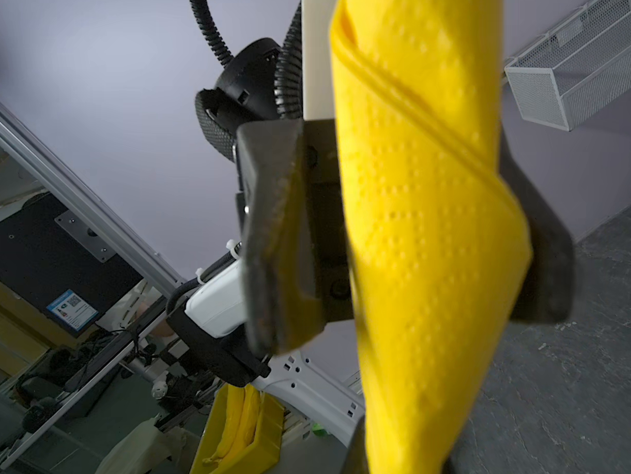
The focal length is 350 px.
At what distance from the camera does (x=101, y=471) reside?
1.743m

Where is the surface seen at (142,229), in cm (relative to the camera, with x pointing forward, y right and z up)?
(73.7, -30.8, 1.3)

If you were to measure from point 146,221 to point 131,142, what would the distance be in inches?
5.28

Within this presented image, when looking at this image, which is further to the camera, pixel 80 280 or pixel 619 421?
pixel 80 280

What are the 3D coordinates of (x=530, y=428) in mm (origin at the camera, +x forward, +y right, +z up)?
(477, 328, -276)

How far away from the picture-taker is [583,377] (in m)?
0.468

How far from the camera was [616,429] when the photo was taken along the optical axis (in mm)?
393

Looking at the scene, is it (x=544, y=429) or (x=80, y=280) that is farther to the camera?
(x=80, y=280)

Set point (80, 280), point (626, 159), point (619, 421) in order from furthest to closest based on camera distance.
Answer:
point (80, 280) → point (626, 159) → point (619, 421)

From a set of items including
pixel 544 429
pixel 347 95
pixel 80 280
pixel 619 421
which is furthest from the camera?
pixel 80 280

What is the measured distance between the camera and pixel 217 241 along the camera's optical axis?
29.11 inches

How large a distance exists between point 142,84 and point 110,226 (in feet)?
0.789

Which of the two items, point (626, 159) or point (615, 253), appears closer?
point (615, 253)

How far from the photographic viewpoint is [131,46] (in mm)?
631

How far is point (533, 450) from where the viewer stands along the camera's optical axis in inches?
17.86

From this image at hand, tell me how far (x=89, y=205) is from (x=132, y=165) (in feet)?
0.312

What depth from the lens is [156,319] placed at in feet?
2.796

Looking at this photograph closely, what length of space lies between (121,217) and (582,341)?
2.764 feet

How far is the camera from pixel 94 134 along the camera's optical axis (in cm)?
68.1

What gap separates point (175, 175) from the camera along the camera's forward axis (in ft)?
2.290

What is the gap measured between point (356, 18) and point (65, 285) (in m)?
0.905

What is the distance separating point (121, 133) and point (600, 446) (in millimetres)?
865

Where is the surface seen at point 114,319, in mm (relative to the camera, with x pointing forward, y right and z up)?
(856, -409, -164)
